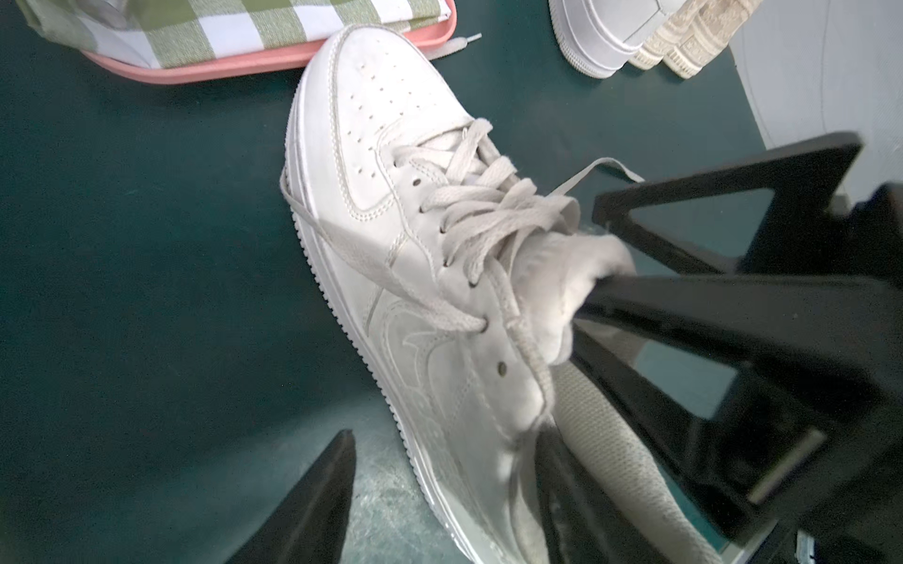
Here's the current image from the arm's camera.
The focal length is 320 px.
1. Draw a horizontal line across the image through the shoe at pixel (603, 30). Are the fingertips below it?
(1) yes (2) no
1
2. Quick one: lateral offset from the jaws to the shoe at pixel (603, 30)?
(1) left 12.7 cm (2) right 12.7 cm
2
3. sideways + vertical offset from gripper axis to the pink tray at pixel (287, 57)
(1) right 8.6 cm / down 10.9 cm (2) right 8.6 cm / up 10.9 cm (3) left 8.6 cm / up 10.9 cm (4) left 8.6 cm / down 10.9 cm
3
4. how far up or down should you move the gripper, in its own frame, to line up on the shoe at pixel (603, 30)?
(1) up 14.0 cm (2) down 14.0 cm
1
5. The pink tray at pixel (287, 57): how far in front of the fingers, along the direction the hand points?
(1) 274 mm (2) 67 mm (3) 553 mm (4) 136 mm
4
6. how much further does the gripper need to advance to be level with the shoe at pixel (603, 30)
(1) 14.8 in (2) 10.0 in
2
